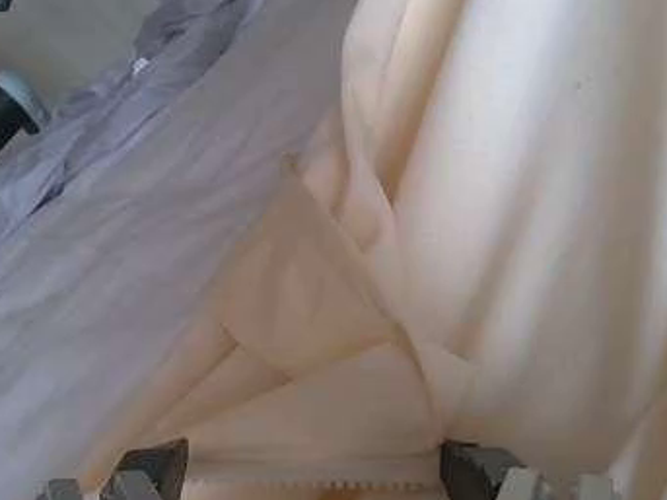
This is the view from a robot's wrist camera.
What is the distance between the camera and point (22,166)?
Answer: Somewhere near 104.9 cm.
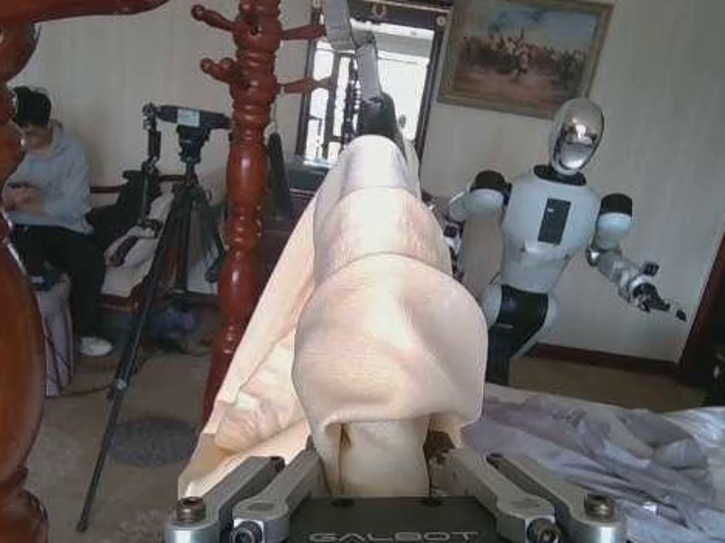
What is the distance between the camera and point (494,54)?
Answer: Somewhere near 332.3 cm.
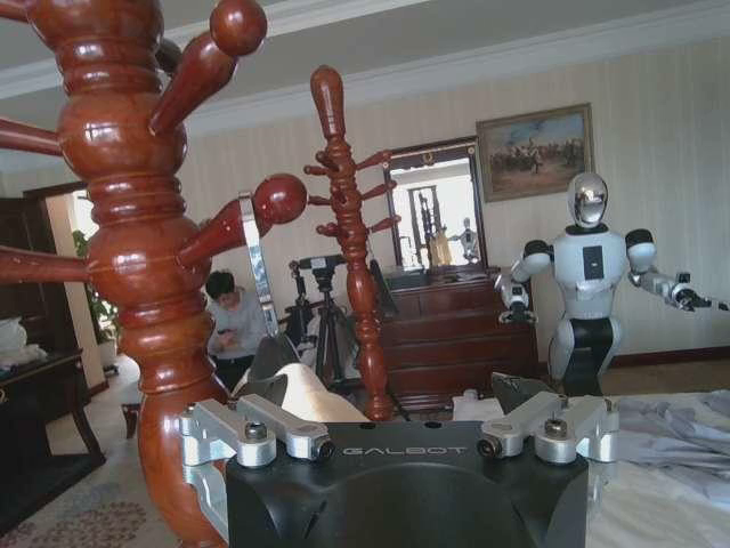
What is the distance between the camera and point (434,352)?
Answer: Somewhere near 319.3 cm.
